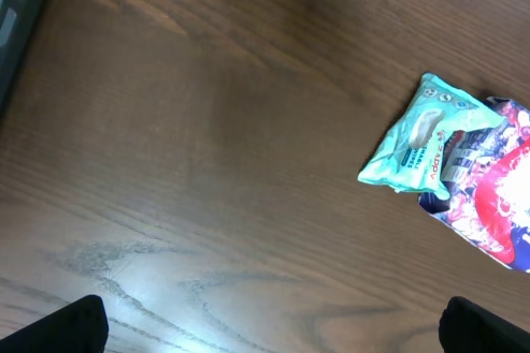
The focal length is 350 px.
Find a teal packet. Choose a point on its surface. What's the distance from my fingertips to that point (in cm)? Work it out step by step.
Where the fingertips would meet: pixel (269, 316), depth ≈ 9.5 cm
Teal packet: pixel (403, 166), depth ≈ 31.5 cm
Forward = object depth − fingertip depth = 31.5 − 9.5 = 22.0 cm
Right of the fingertips ≈ 11.9 cm
Down from the fingertips ≈ -5.7 cm
Total distance = √(forward² + right² + down²) = √(22.0² + 11.9² + (-5.7)²) = 25.7 cm
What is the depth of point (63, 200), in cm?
29.7
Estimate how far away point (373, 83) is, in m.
0.344
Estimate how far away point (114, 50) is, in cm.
30.2
